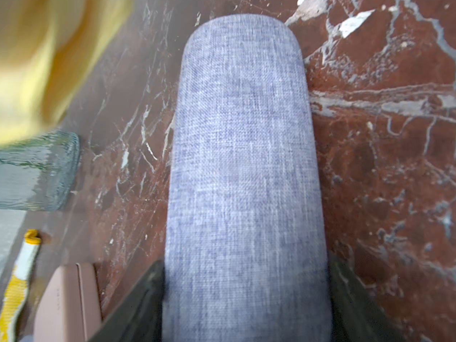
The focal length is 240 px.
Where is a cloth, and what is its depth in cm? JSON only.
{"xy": [246, 297], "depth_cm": 7.6}
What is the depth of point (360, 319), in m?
0.07
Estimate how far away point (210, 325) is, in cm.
7.5
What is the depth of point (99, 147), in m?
0.33
